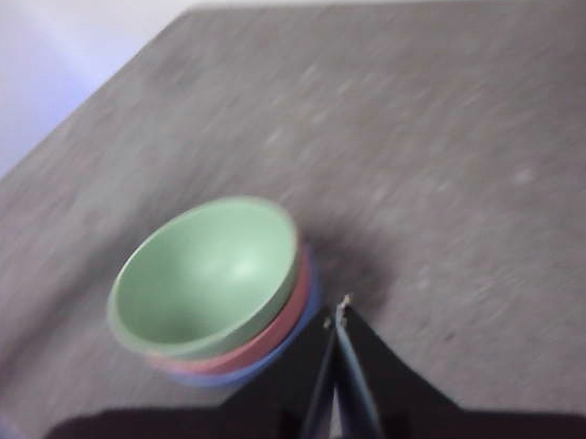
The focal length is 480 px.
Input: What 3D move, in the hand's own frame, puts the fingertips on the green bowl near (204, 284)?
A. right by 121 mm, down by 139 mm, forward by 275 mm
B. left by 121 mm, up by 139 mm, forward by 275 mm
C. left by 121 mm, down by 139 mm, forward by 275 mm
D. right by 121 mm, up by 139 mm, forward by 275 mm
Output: C
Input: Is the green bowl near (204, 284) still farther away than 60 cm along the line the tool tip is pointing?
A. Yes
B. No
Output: B
